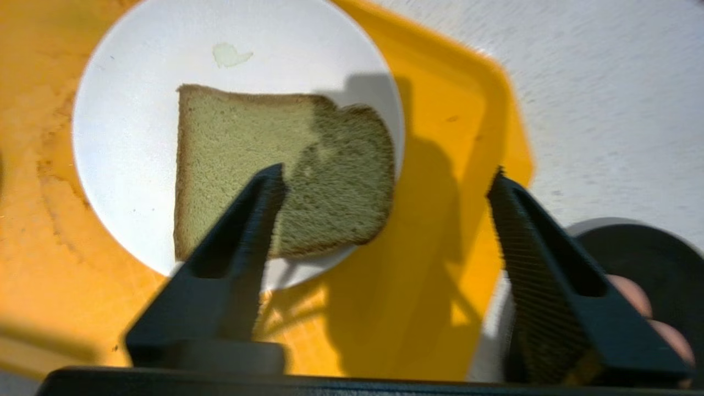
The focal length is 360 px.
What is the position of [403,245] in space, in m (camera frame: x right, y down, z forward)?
(0.035, 0.033, 0.252)

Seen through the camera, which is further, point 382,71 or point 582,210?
point 582,210

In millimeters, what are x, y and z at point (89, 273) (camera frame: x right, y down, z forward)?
(-165, 47, 220)

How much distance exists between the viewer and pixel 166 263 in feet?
0.698

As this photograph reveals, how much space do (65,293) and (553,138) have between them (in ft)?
1.156

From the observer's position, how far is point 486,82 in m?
0.257

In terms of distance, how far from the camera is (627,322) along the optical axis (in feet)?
0.237

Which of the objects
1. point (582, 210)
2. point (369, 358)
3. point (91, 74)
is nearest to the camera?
point (91, 74)

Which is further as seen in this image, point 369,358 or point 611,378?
point 369,358

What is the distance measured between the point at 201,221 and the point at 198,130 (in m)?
0.053

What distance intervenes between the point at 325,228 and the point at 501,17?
20.7 centimetres

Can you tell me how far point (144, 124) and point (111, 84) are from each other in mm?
29

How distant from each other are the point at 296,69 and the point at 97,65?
4.60 inches

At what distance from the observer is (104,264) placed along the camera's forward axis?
0.221 m

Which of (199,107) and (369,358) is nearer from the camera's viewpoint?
(199,107)

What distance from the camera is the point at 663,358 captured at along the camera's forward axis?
0.066 meters

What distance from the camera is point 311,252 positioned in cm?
21.5

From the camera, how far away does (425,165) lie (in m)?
0.256

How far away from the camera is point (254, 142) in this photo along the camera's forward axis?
0.696 feet

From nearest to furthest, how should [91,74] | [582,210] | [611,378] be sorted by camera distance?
[611,378] < [91,74] < [582,210]

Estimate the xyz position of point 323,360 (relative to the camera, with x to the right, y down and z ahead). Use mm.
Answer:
(-21, 111, 242)

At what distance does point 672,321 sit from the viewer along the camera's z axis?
27.6 cm

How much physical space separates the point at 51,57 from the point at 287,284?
0.203 metres
